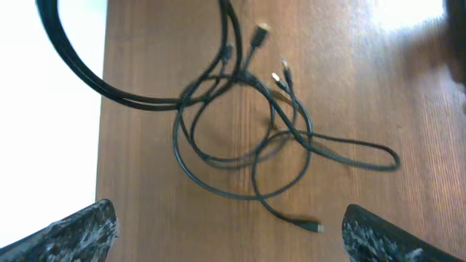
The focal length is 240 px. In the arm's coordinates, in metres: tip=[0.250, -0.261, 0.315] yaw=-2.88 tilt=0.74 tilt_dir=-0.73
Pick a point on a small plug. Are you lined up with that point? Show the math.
Small plug: pixel (263, 28)
Spot straight below the gripper: (320, 178)
Error right in the picture: about -0.092 m
Error up in the picture: about 0.279 m
Picture right, in the arm's axes = (cos(yaw), sin(yaw)) = (cos(-2.88), sin(-2.88)) = (-0.966, -0.259)
Picture up, in the arm's axes = (-sin(yaw), cos(yaw)) = (0.259, -0.966)
Move = error right * picture right + error up * picture up = -0.092 * (-0.966, -0.259) + 0.279 * (0.259, -0.966) = (0.161, -0.246) m
Target = tip + move = (0.250, -0.261) + (0.161, -0.246) = (0.411, -0.507) m
Distance to move = sqrt(0.161^2 + (-0.246)^2) = 0.294 m
Lined up (within 0.02 m)? 0.294 >= 0.02, so no
